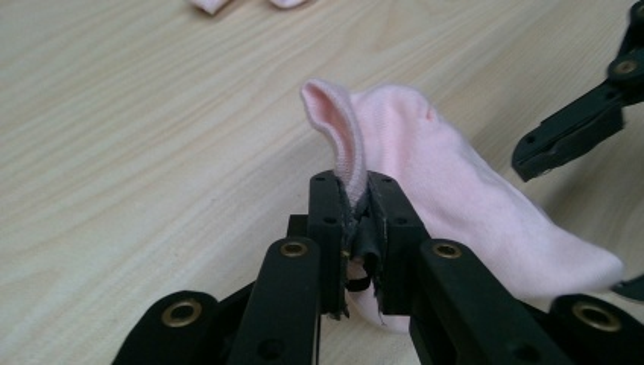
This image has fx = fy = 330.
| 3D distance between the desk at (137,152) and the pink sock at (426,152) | 5.5 in |
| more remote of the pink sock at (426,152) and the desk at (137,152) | the desk |
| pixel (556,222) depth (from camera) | 6.4 in |
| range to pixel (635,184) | 7.0 in |
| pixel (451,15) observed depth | 9.1 in |
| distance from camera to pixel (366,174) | 3.9 in |
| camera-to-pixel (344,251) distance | 3.1 in |
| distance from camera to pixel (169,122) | 6.8 in |
